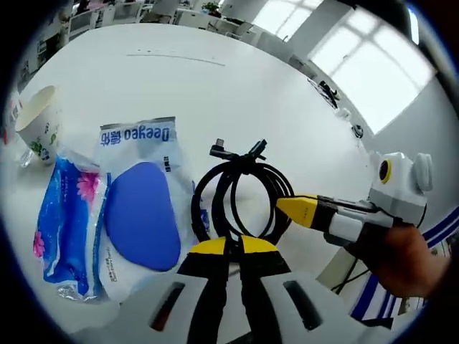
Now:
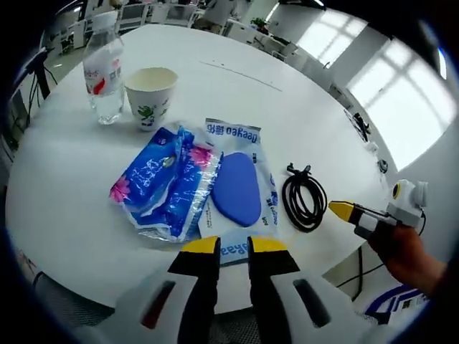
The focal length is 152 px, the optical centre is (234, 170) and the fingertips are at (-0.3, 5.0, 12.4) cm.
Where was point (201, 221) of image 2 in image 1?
[102, 274]
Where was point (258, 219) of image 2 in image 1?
[179, 257]
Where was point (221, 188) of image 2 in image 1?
[120, 224]
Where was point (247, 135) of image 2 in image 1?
[153, 133]
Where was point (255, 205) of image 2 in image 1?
[171, 237]
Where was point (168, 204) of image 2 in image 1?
[67, 257]
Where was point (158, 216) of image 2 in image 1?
[66, 270]
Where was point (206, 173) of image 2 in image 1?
[94, 207]
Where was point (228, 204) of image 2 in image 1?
[131, 245]
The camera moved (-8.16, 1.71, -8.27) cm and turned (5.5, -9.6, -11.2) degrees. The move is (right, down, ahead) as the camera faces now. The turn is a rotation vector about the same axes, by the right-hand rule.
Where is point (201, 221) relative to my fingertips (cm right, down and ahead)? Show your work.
Match in image 1: (102, 274)
Lens distortion: too large to triangulate
Depth ≈ 16.7 cm
Right of the camera ≈ -3.8 cm
Down from the camera ≈ 6.0 cm
Offset = (right, down, depth) - fingertips = (-3.8, 6.0, 16.7) - (-0.3, 5.0, 12.4) = (-3.5, 1.0, 4.3) cm
Between the fingers? no
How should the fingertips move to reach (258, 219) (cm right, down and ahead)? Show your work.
Match in image 1: (179, 257)
Lens distortion: too large to triangulate
Depth ≈ 20.5 cm
Right of the camera ≈ 3.4 cm
Down from the camera ≈ 6.9 cm
Offset = (right, down, depth) - fingertips = (3.4, 6.9, 20.5) - (-0.3, 5.0, 12.4) = (3.7, 1.9, 8.1) cm
Between the fingers? no
